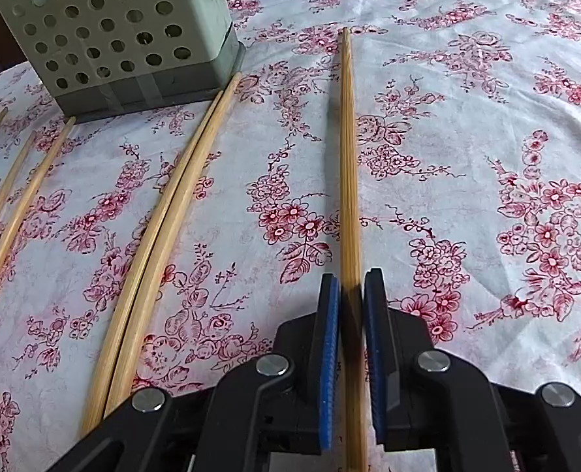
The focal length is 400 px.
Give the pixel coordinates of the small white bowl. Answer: No small white bowl in view, so I can't say.
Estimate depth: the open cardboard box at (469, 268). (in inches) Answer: I don't see any open cardboard box in this image.
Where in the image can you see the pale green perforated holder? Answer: (104, 8)
